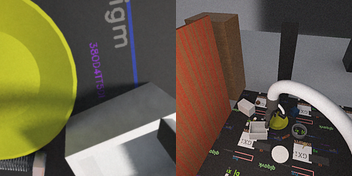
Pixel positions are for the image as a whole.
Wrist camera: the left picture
**Question:** Has the plate at pixel <1, 70> got more than 5 inches of space between it and the camera? (Y/N)
**Answer:** Y

**Question:** What is the depth value of the surface at <104, 103>, in inches? Roughly is fine. Leave out the unit.
**Answer:** 7

**Question:** depth of the surface at <96, 141>
(Unit: inches) Roughly is fine. Leave out the unit.
**Answer:** 5

